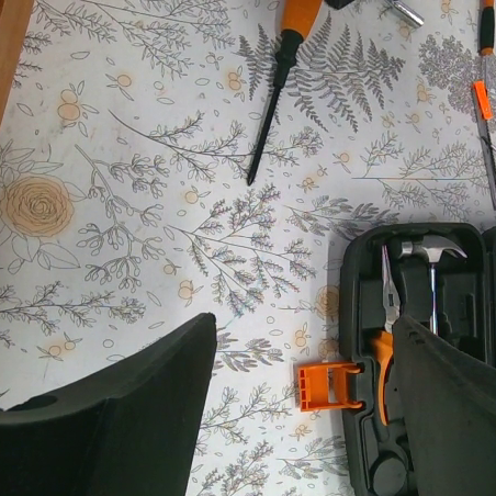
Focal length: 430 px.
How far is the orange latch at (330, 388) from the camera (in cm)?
34.4
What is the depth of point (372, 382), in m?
0.339
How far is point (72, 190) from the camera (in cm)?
27.7
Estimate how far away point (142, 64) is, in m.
0.295
